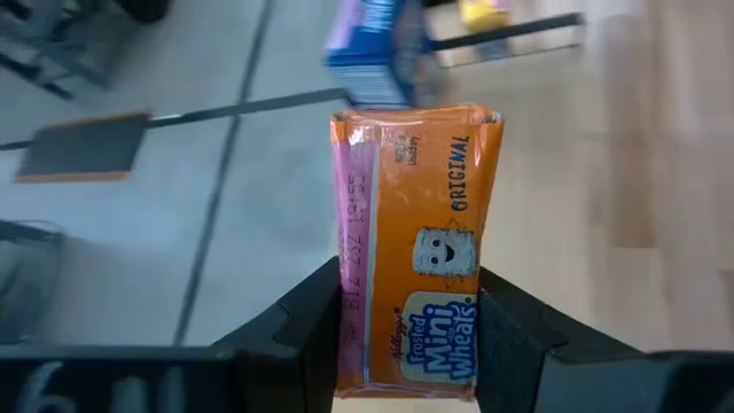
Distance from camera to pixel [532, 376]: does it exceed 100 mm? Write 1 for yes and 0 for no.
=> 0
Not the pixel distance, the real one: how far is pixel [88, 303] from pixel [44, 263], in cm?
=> 57.4 cm
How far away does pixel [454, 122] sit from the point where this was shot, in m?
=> 0.083 m
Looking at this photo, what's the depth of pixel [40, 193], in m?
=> 2.675 m
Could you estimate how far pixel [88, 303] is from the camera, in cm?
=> 204.9 cm
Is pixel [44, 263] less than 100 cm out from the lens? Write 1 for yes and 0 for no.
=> 0
